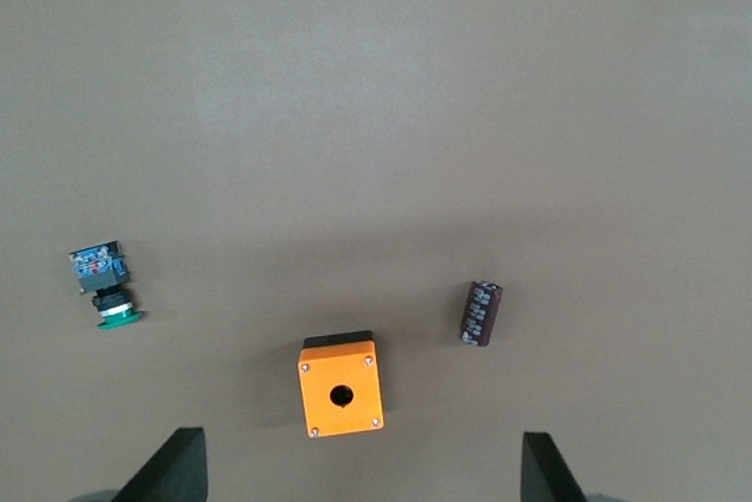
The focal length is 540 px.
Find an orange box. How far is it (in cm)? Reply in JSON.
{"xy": [337, 364], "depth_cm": 49.7}
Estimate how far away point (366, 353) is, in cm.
49.9
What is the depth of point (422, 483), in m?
0.600
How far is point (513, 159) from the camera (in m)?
0.540
